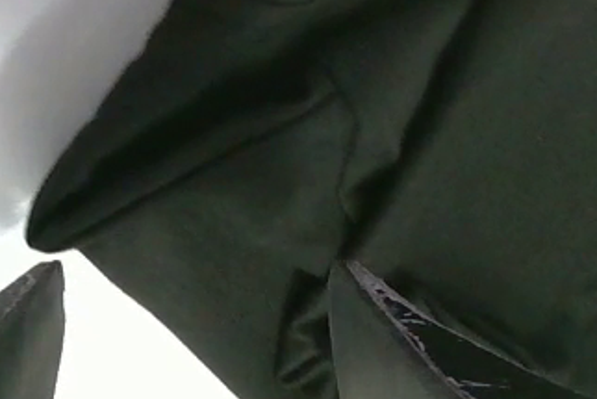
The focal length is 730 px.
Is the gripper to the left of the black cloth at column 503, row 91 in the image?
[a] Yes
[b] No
a
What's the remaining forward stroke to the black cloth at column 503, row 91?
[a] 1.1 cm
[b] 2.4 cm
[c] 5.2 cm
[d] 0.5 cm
c
